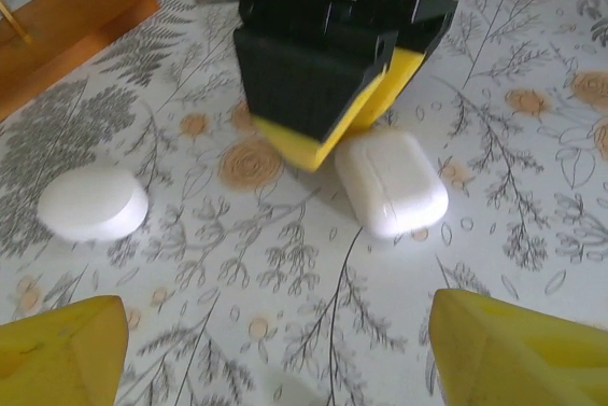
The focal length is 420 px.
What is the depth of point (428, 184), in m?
0.19
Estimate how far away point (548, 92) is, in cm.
23.9
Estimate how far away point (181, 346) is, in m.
0.19
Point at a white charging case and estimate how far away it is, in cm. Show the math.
Pixel: (396, 192)
Edges: (370, 131), (412, 229)
Apparent size = √((412 − 370)² + (229 − 131)²) = 107 px
Real size ≈ 5.4 cm
Distance from the camera = focal length × real size / apparent size = 420 × 5.4 / 107 = 21.2 cm
